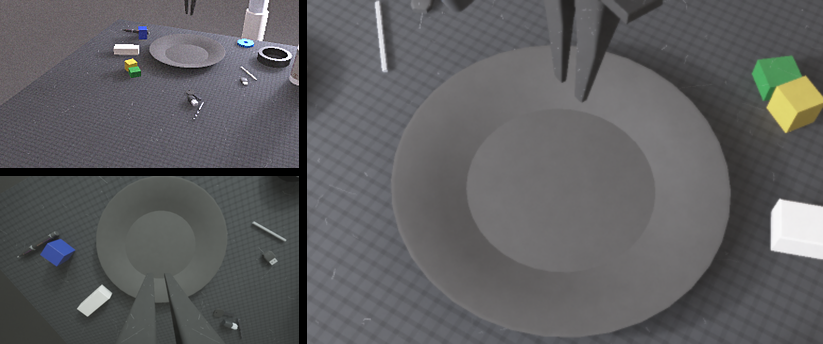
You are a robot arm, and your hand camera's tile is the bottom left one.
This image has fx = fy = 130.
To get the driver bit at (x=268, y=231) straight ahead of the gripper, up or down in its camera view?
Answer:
up
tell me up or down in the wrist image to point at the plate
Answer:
up
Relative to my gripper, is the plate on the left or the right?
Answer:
right
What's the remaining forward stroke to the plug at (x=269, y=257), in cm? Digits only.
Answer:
11.7
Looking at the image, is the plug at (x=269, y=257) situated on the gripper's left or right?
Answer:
right
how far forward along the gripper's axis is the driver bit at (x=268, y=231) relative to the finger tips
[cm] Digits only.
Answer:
12.2
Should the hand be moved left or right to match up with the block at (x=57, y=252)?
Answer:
left
